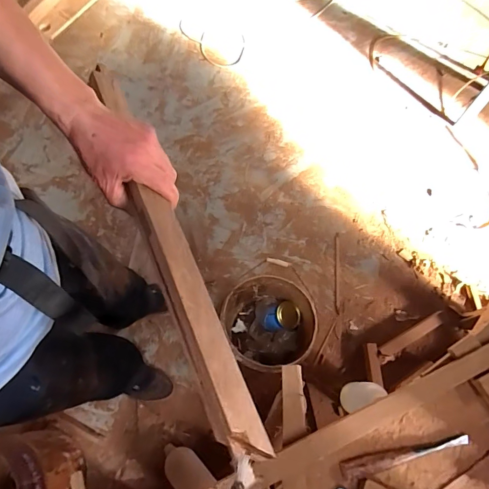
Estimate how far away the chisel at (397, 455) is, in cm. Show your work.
Endpoints: (341, 473), (467, 434)
Physical size ~ 17.2 cm
Size in the image = sqrt((467 - 341)**2 + (473 - 434)**2) = 132 px
Focal length ~ 370 px
Depth = focal length * physical size / size in the image = 370 * 17.2 / 132 = 48.2 cm
